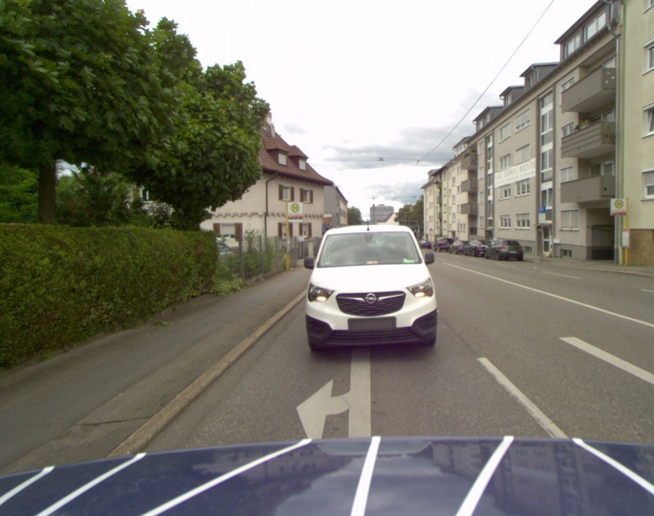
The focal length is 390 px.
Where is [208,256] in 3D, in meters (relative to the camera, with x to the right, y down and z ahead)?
(-2.69, -0.05, 9.69)

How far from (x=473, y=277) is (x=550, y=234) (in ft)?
52.5

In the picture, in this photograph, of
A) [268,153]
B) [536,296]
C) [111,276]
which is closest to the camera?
[111,276]

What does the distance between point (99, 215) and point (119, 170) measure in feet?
18.8

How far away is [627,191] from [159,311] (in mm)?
20740

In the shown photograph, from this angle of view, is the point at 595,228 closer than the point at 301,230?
Yes

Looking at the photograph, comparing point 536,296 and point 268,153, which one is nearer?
point 536,296

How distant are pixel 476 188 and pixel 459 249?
11.2 metres

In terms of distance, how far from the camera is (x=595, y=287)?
1126 cm

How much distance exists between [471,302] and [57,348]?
25.8ft

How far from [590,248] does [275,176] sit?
70.6 ft

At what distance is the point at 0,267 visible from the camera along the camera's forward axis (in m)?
4.45

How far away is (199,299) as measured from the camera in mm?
9457

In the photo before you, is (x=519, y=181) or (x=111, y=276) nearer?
(x=111, y=276)

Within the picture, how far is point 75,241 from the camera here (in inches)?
226

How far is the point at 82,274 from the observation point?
18.1 feet

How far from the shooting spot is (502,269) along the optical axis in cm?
1808

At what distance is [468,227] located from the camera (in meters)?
47.8

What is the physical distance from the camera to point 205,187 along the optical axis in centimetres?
882

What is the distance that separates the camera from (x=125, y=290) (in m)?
6.48

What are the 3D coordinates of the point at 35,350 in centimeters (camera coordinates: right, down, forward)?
(-324, 103, 497)

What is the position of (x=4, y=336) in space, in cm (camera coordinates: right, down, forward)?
(-324, 79, 453)

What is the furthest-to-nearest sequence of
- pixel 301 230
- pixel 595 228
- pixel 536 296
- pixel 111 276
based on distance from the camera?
pixel 301 230 → pixel 595 228 → pixel 536 296 → pixel 111 276
